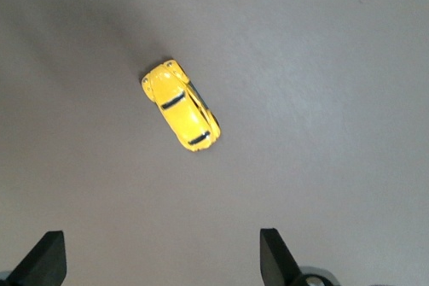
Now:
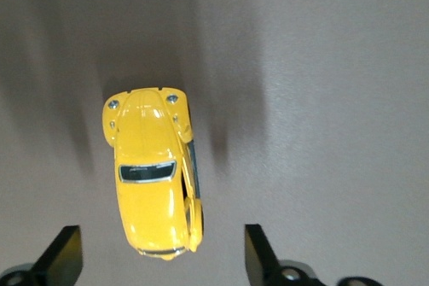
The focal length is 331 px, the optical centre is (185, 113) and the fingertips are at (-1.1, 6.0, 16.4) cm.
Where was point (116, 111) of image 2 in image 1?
[148, 82]
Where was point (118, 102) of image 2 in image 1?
[147, 78]
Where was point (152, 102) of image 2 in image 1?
[161, 70]
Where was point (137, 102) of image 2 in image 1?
[155, 74]
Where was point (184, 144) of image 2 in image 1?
[186, 83]
